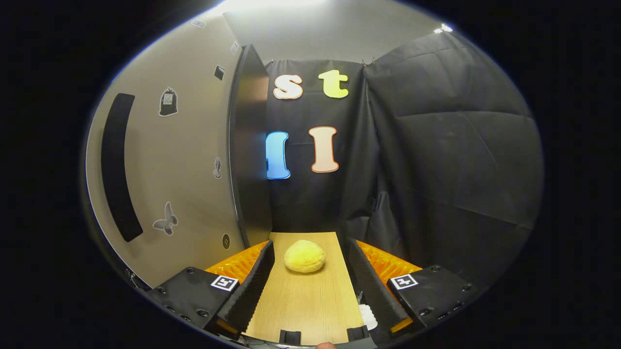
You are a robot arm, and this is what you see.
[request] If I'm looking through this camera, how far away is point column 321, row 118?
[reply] 826mm
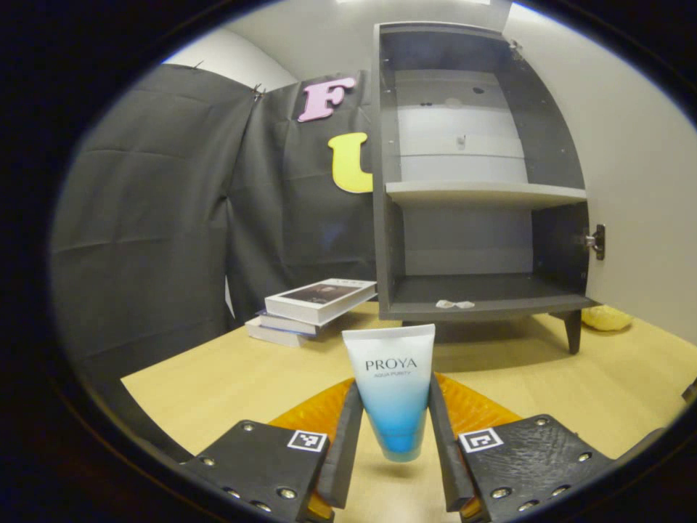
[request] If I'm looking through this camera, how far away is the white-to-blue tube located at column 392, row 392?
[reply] 92mm
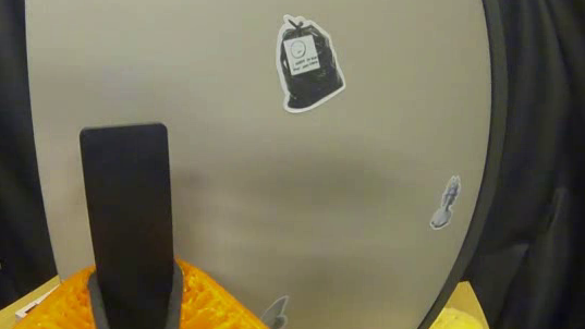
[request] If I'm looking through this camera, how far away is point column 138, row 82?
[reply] 129mm
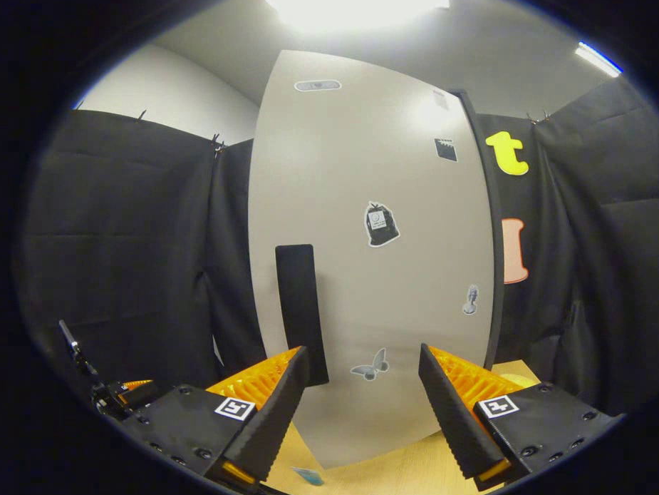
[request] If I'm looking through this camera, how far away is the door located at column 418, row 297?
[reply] 262mm
